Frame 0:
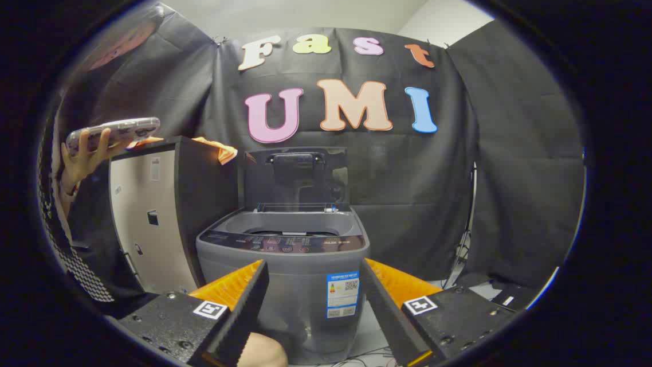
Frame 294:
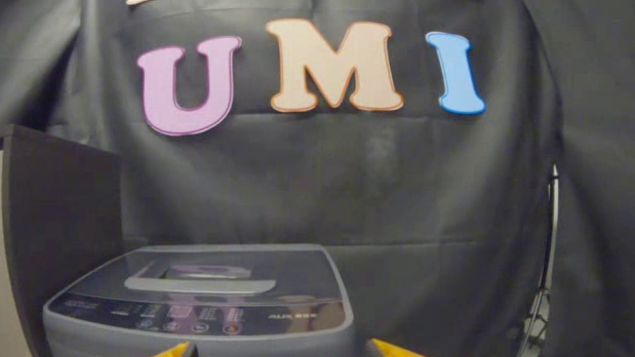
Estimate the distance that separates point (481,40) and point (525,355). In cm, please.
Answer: 57.6 cm
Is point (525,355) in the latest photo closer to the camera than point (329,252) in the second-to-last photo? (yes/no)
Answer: no
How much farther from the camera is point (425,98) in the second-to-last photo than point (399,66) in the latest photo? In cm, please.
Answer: 41.0 cm
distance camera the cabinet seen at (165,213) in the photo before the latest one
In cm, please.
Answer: 31.6 cm
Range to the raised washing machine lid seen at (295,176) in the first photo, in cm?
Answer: 66.7 cm
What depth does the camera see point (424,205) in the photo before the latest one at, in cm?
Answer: 80.1 cm
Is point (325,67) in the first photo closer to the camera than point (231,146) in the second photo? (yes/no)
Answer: no
